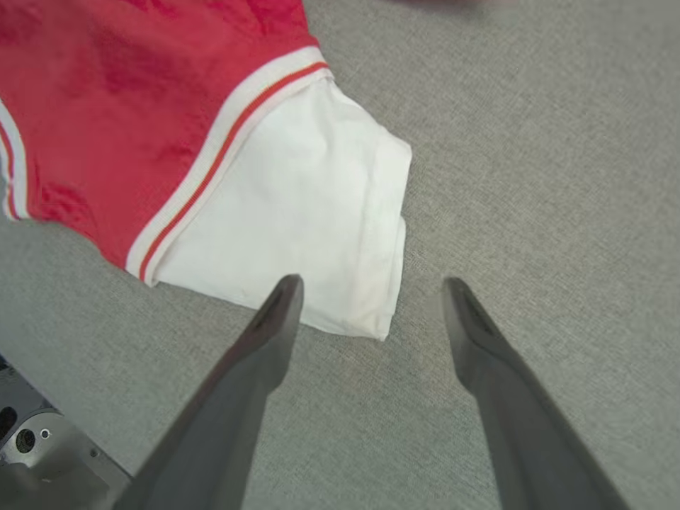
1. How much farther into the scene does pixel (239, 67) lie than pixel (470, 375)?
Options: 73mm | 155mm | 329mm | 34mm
73mm
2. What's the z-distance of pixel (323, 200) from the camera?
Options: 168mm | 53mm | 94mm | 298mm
168mm
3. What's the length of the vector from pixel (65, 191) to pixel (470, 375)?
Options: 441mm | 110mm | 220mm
220mm
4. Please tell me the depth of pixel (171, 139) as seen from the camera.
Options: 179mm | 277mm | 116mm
179mm
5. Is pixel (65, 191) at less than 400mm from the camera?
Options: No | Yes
Yes
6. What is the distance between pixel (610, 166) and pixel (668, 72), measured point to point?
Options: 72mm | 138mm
72mm
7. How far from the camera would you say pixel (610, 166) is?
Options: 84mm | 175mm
175mm
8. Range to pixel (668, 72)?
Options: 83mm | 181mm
181mm
